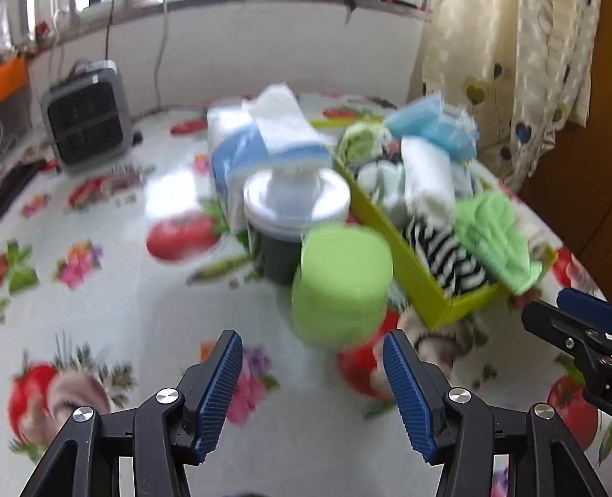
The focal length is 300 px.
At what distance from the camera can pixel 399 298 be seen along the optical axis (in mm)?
208

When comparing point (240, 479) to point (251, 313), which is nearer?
point (240, 479)

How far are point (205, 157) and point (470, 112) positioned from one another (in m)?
0.647

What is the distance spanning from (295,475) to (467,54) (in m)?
0.796

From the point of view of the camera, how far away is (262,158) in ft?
0.682

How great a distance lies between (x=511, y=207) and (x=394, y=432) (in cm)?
20.2

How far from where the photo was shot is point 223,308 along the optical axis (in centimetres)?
19.4

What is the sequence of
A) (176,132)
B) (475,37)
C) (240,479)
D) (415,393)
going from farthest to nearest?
(475,37) > (176,132) > (240,479) > (415,393)

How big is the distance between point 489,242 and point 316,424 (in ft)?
0.561

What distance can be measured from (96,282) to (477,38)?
809mm

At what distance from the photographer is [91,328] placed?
17.1cm

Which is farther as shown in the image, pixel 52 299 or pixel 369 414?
pixel 52 299

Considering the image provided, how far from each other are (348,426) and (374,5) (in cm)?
76.3

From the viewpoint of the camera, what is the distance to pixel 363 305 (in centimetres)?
13.8

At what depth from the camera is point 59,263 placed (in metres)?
0.209

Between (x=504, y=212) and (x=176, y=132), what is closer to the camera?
(x=504, y=212)

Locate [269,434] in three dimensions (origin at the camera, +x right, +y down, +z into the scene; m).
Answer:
(-0.020, 0.099, 0.139)

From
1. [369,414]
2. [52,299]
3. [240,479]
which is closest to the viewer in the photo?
[240,479]

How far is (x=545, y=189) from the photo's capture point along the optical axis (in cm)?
77.7

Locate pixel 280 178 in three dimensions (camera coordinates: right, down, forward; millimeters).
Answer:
(-17, -47, 202)

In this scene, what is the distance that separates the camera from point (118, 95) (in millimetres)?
291

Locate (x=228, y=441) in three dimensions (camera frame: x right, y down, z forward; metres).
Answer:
(-0.041, 0.102, 0.134)

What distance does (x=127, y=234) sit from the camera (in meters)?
0.239
